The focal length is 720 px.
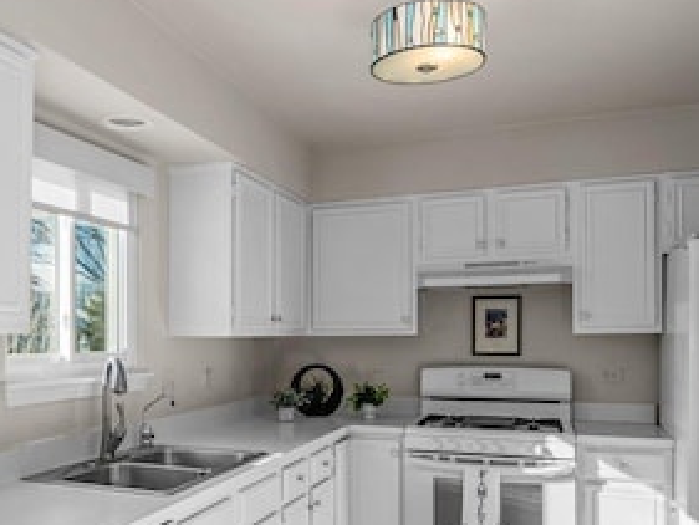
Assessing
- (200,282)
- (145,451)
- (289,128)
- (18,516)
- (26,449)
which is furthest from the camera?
(289,128)

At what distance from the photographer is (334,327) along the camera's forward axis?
4436mm

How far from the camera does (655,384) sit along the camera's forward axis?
430cm

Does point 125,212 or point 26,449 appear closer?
point 26,449

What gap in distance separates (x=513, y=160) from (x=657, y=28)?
1.31 m

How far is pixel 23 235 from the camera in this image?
6.18ft

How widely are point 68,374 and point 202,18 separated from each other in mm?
1432

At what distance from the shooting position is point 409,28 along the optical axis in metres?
2.39

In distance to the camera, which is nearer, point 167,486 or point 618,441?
point 167,486

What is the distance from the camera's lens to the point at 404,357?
4.59 metres

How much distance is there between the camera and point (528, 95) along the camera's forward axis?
391 cm

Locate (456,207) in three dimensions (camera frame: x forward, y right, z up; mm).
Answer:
(4384, 570, 293)

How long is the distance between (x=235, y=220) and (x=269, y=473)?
1.24 m

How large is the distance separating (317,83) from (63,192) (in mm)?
1370

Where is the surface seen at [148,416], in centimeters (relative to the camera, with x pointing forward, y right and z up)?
(311, -91, -70)

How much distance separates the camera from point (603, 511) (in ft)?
12.2

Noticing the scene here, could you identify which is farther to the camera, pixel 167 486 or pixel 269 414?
pixel 269 414

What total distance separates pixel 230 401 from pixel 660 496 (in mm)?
2155

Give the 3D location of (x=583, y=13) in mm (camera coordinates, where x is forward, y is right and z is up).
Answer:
(2989, 821, 897)

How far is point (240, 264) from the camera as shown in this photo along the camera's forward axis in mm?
3445

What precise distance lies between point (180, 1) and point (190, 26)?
20 centimetres

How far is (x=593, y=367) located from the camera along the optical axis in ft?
14.4

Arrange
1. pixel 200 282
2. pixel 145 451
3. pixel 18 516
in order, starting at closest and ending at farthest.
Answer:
pixel 18 516
pixel 145 451
pixel 200 282
